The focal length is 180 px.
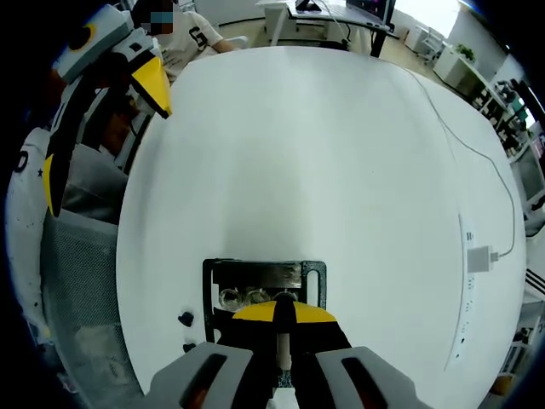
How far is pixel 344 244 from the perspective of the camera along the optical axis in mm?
194

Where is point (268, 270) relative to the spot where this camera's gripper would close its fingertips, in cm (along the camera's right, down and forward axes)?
(-1.4, -1.6, 2.1)

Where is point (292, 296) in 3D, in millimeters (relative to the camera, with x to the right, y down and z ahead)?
(10, 68, 141)

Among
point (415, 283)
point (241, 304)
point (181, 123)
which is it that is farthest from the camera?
point (181, 123)

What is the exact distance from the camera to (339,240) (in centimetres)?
19.5

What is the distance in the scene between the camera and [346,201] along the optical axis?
206 millimetres

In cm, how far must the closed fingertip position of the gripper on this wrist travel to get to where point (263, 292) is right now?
2.4

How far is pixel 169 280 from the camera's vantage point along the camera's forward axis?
0.618 feet

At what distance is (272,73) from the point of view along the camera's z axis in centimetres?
27.3

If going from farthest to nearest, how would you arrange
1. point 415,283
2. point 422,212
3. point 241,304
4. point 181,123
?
point 181,123
point 422,212
point 415,283
point 241,304

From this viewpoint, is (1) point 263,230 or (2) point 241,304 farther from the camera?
(1) point 263,230

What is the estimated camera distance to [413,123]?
0.238 m

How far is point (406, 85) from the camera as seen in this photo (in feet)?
0.888

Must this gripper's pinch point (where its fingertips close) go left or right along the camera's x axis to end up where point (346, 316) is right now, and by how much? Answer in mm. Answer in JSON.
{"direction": "right", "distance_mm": 70}

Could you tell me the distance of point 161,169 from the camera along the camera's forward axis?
228 mm

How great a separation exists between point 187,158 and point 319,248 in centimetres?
21.8

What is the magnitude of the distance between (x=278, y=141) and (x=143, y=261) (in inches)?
9.96

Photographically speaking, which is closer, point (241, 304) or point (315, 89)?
point (241, 304)

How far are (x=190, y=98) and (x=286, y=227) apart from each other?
313mm

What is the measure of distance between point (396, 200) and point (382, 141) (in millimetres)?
95

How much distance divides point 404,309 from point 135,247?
381 mm

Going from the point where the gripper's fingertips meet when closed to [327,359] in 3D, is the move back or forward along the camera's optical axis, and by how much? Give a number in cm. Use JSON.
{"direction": "back", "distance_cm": 7.7}

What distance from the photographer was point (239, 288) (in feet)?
0.467

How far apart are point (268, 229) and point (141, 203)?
202 millimetres

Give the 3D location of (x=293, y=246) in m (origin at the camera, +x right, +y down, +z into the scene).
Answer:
(0.014, 0.033, 0.196)

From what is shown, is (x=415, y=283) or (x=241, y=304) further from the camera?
(x=415, y=283)

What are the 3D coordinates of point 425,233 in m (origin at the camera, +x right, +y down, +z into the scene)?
(0.200, 0.024, 0.192)
